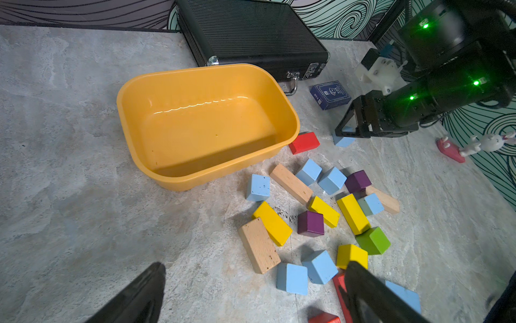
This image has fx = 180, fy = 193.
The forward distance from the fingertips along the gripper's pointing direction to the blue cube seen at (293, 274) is 8.4 centimetres.
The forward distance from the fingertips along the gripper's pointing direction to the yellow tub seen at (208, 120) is 26.0 centimetres.
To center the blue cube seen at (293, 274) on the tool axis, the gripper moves 4.8 centimetres right and 13.2 centimetres down.
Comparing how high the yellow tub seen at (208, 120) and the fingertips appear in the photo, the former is higher.
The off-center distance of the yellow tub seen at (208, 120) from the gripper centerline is 8.2 centimetres left.
